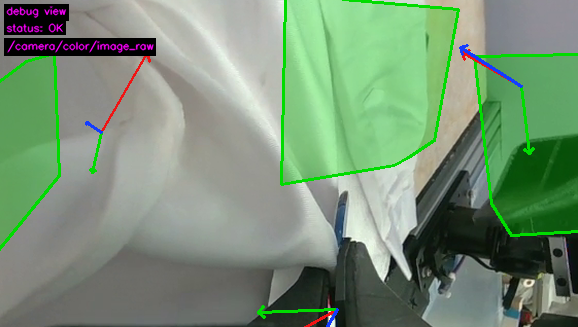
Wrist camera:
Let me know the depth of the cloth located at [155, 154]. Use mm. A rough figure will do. About 155 millimetres.
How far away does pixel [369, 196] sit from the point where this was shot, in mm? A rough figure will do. That's 401 millimetres.
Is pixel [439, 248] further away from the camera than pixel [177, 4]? Yes.
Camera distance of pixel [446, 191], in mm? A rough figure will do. The depth is 560 millimetres.
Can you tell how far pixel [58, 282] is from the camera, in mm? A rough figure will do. That's 162 millimetres.
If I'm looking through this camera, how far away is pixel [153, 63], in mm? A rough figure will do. Close to 166 millimetres.
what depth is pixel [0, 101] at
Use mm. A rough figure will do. I'd say 164 millimetres.
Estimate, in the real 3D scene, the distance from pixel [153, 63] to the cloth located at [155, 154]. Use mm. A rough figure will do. About 34 millimetres, straight-line.
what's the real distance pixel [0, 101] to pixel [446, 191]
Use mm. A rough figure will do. I get 502 millimetres.
